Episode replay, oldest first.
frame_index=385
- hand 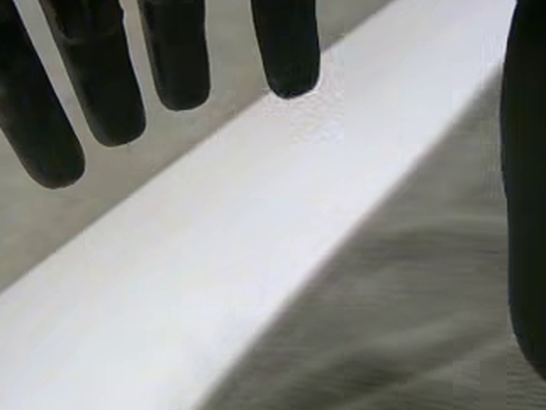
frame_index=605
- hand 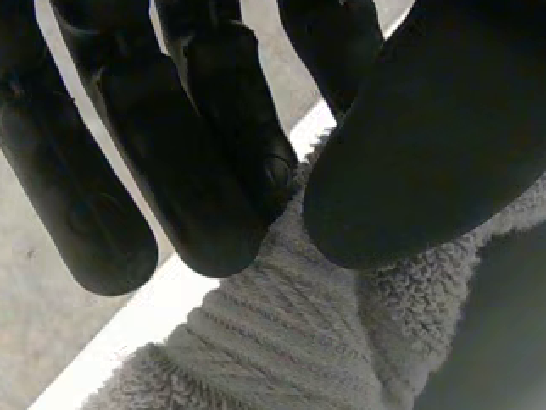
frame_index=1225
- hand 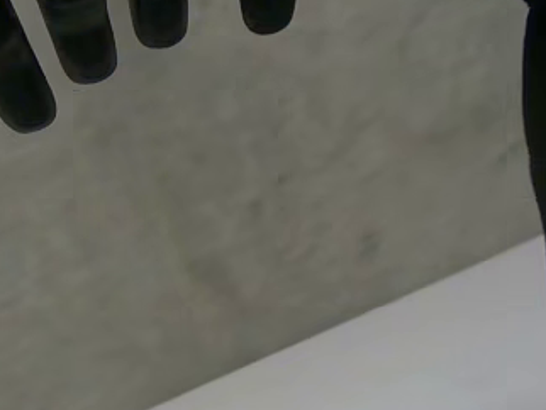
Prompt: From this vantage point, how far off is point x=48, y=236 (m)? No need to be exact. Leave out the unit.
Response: 0.61

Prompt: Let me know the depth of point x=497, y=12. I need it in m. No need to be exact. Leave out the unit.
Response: 0.79

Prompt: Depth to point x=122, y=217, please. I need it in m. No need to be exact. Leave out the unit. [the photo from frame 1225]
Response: 0.63

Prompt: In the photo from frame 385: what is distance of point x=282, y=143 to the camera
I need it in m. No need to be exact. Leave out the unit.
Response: 0.58

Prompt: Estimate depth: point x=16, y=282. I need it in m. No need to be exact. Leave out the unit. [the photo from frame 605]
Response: 0.62

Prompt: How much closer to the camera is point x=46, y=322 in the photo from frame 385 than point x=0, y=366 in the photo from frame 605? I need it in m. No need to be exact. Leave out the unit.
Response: 0.08

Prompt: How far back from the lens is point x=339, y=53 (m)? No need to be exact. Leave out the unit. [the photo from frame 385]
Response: 0.69

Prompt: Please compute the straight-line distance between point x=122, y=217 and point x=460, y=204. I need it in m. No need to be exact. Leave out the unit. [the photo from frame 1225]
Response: 0.39

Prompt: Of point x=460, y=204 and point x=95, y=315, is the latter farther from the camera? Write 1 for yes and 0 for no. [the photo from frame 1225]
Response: 0

